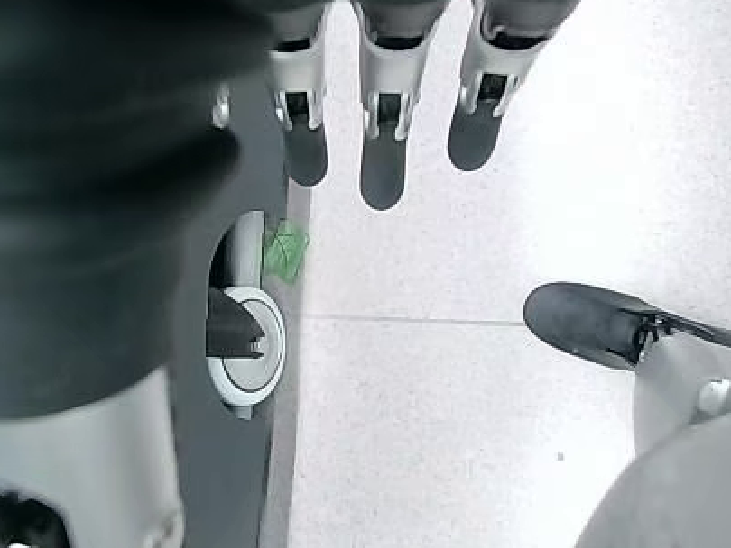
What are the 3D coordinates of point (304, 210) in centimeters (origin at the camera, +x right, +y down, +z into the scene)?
(-7.7, -7.9, 70.5)

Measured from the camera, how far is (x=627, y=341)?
0.516 m

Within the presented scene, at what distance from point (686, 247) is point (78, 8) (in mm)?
589

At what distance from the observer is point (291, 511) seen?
0.655 meters

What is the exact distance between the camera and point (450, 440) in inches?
23.58

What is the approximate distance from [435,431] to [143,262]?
581mm

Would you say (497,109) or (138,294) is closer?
(138,294)

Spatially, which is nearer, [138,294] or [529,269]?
[138,294]

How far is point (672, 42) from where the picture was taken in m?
0.573

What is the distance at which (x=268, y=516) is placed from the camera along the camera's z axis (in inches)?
26.24

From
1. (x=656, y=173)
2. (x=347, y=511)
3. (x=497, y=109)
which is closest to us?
(x=497, y=109)

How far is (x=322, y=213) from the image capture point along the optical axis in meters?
0.695

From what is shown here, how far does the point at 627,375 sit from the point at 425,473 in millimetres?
219

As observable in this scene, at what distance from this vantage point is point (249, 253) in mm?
660

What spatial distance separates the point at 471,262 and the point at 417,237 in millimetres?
67

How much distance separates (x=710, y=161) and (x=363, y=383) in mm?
391

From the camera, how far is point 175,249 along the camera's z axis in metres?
0.063

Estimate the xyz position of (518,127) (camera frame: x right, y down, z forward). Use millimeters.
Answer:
(156, -151, 617)

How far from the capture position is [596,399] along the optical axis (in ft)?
1.825

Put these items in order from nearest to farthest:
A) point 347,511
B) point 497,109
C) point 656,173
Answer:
1. point 497,109
2. point 656,173
3. point 347,511

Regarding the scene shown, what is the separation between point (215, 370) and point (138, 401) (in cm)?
52.5

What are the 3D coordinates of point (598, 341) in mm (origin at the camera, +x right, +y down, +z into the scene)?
(206, 62, 531)

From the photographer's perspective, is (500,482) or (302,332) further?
(302,332)
